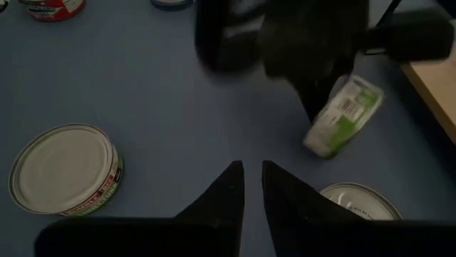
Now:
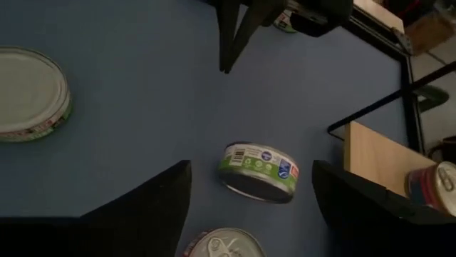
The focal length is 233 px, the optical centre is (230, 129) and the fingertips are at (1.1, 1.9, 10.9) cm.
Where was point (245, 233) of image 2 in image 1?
[352, 185]
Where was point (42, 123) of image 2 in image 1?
[105, 180]
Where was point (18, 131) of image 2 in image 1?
[90, 197]
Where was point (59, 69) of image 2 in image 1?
[95, 130]
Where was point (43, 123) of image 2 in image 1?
[106, 180]
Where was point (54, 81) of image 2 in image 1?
[97, 141]
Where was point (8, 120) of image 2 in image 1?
[78, 191]
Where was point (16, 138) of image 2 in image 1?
[92, 206]
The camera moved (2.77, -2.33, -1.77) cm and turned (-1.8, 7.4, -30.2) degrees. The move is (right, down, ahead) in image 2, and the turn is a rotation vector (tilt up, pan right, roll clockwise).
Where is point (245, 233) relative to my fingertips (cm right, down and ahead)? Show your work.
Match in image 1: (352, 185)
Lens distortion: small
Corrected for the turn = (352, 185) rotated by (1.8, -7.4, 30.2) degrees = (277, 218)
Disparity in x = 277 − 245 = 32 px
Pixels from centre = 277 − 230 = 47 px
Depth = (focal length × move right − pixels from centre × move ahead) / disparity = (233 × 2.77 − 47 × (-1.77)) / 32 = (645.41 − (-83.19)) / 32 = 728.6 / 32 = 22.8 cm
Right of the camera = (x − centre x) × depth / focal length = (245 − 230) × 22.8 / 233 = 1.5 cm
Down from the camera = (y − centre y) × depth / focal length = (233 − 129) × 22.8 / 233 = 10.2 cm
From the fingertips = (right, down, depth) − fingertips = (1.5, 10.2, 22.8) − (1.1, 1.9, 10.9) = (0.4, 8.3, 11.9) cm
Would the fingertips close on that exact spot? no
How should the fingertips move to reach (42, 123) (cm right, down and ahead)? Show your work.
Match in image 1: (105, 180)
Lens distortion: small
Corrected for the turn = (105, 180) rotated by (1.8, -7.4, 30.2) degrees = (57, 93)
Disparity in y = 93 − 123 = -30 px
Pixels from centre = 93 − 129 = -36 px
Depth = (focal length × move down − pixels from centre × move ahead) / disparity = (233 × (-2.33) − (-36) × (-1.77)) / (-30) = (-542.89 − 63.72) / (-30) = -606.61 / (-30) = 20.2 cm
Right of the camera ≈ -16.6 cm
Down from the camera ≈ -0.6 cm
From the fingertips = (right, down, depth) − fingertips = (-16.6, -0.6, 20.2) − (1.1, 1.9, 10.9) = (-17.7, -2.5, 9.3) cm
Would the fingertips close on that exact spot? no
